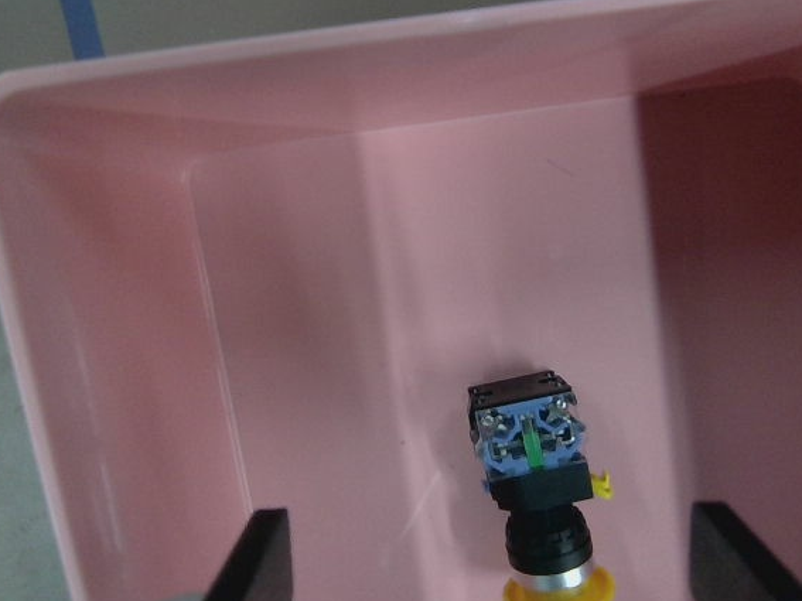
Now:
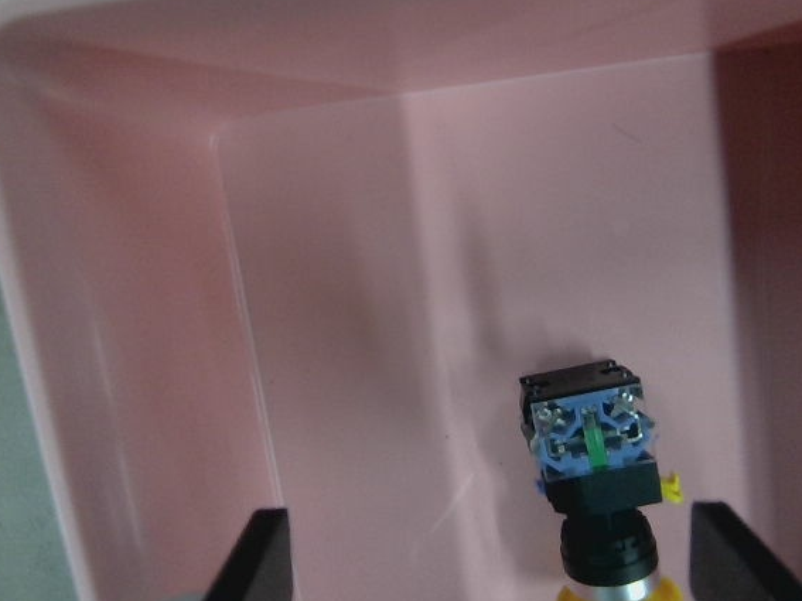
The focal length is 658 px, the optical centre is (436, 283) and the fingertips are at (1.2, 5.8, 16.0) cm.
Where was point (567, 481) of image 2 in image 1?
[508, 480]
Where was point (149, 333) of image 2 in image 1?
[128, 356]
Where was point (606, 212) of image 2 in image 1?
[543, 238]
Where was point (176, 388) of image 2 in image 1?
[152, 405]
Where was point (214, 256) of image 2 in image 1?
[186, 282]
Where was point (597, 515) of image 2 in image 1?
[536, 511]
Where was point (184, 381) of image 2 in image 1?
[160, 399]
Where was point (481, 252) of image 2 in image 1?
[433, 275]
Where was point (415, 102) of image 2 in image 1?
[368, 140]
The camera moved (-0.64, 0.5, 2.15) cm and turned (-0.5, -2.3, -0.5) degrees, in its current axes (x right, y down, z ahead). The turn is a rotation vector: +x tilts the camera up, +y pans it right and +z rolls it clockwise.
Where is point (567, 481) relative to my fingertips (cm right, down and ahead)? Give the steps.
In image 1: (508, 480)
Lens distortion: small
Without the rotation = (508, 480) rotated by (0.5, 2.3, 0.5) degrees = (533, 475)
Disparity in x = 533 - 567 = -34 px
Pixels from centre = 533 - 436 = 97 px
Depth = (focal length · move right - pixels from centre · move ahead) / disparity = (658 · (-0.64) - 97 · 2.15) / (-34) = (-421.12 - 208.55) / (-34) = -629.67 / (-34) = 18.5 cm
Right of the camera = (x - centre x) · depth / focal length = (567 - 436) · 18.5 / 658 = 3.7 cm
Down from the camera = (y - centre y) · depth / focal length = (481 - 283) · 18.5 / 658 = 5.6 cm
From the fingertips = (right, down, depth) - fingertips = (3.7, 5.6, 18.5) - (1.2, 5.8, 16.0) = (2.5, -0.2, 2.5) cm
Is that point where the fingertips would close? no
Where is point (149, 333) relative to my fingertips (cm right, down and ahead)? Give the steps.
In image 1: (128, 356)
Lens distortion: small
Without the rotation = (128, 356) rotated by (0.5, 2.3, 0.5) degrees = (159, 346)
Disparity in y = 346 - 333 = 13 px
Pixels from centre = 346 - 283 = 63 px
Depth = (focal length · move down - pixels from centre · move ahead) / disparity = (658 · 0.5 - 63 · 2.15) / 13 = (329 - 135.45) / 13 = 193.55 / 13 = 14.9 cm
Right of the camera = (x - centre x) · depth / focal length = (149 - 436) · 14.9 / 658 = -6.5 cm
Down from the camera = (y - centre y) · depth / focal length = (333 - 283) · 14.9 / 658 = 1.1 cm
From the fingertips = (right, down, depth) - fingertips = (-6.5, 1.1, 14.9) - (1.2, 5.8, 16.0) = (-7.7, -4.7, -1.1) cm
Is that point where the fingertips would close? no
